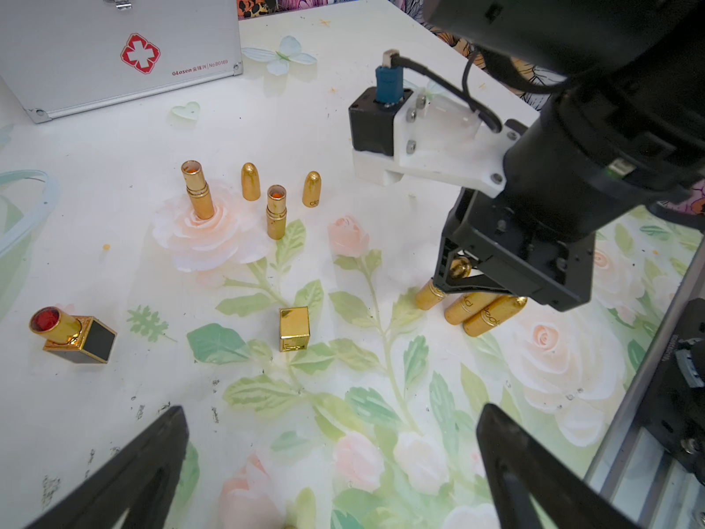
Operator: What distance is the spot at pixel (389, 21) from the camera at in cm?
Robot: 60.2 cm
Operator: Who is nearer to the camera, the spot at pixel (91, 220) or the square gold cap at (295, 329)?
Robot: the square gold cap at (295, 329)
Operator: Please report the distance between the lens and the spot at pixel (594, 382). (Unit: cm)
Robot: 31.0 cm
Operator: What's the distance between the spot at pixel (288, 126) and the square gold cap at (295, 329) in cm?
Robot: 27.9 cm
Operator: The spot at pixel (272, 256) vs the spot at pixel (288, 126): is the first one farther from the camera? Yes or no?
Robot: no
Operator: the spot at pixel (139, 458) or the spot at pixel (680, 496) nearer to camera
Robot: the spot at pixel (139, 458)
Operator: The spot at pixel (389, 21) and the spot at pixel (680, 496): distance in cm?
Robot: 75.8 cm
